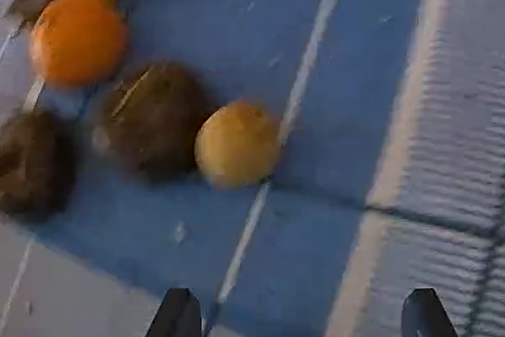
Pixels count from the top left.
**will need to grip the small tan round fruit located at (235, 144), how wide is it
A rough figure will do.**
Around 3 cm, I'd say.

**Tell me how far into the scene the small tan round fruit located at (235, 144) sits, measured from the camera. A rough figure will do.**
Close to 16 cm.

